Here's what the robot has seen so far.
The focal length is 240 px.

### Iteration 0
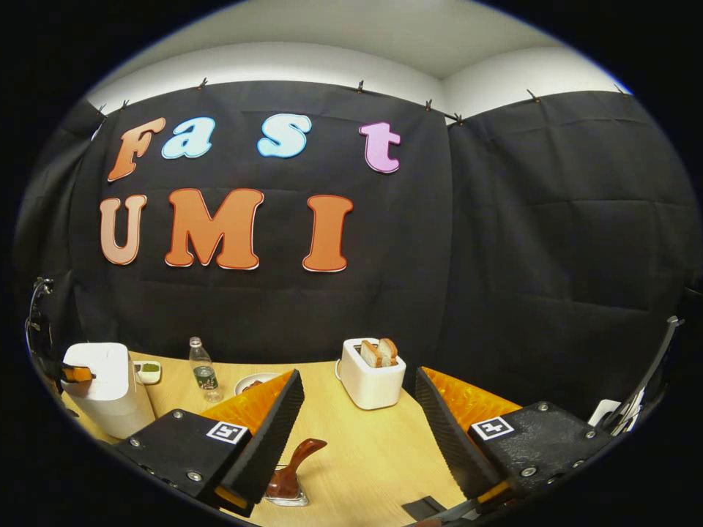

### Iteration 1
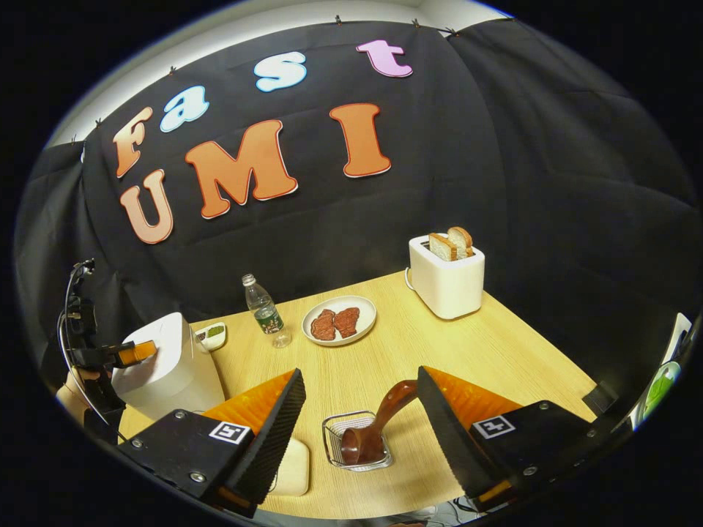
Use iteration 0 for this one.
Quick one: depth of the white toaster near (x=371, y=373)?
The camera depth at the white toaster near (x=371, y=373) is 489mm.
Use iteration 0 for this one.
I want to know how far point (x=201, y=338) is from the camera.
The camera depth at point (x=201, y=338) is 716mm.
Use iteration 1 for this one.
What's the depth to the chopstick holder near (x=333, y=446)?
From where the picture was taken, the chopstick holder near (x=333, y=446) is about 254mm away.
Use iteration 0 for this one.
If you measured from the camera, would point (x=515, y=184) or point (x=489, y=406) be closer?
Of point (x=515, y=184) and point (x=489, y=406), the camera is closer to point (x=489, y=406).
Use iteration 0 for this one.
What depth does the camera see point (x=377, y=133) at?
The camera is separated from point (x=377, y=133) by 835mm.
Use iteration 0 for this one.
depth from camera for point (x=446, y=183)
In camera coordinates, point (x=446, y=183) has a depth of 942mm.
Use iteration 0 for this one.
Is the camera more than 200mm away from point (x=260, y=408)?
No.
